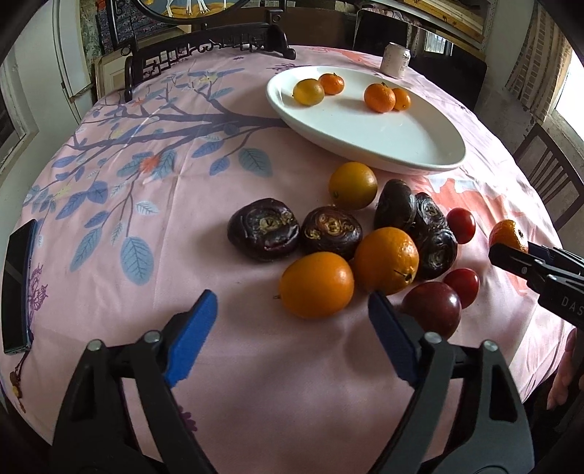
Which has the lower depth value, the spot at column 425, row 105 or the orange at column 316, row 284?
orange at column 316, row 284
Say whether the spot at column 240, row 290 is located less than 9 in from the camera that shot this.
yes
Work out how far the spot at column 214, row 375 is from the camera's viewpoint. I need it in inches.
4.0
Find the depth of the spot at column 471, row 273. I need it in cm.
11.3
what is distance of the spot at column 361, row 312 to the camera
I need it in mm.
127
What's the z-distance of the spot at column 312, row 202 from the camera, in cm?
17.0
